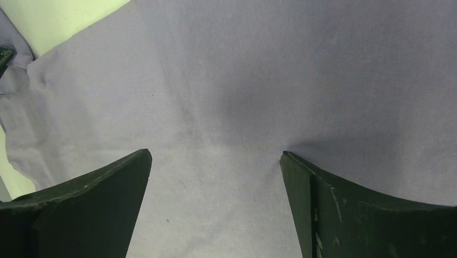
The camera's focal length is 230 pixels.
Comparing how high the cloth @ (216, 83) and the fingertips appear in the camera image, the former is higher.
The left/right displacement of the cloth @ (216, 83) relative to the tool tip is 0.1 cm to the left.
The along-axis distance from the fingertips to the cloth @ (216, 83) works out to 4.7 cm.
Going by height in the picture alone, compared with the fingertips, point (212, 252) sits lower.
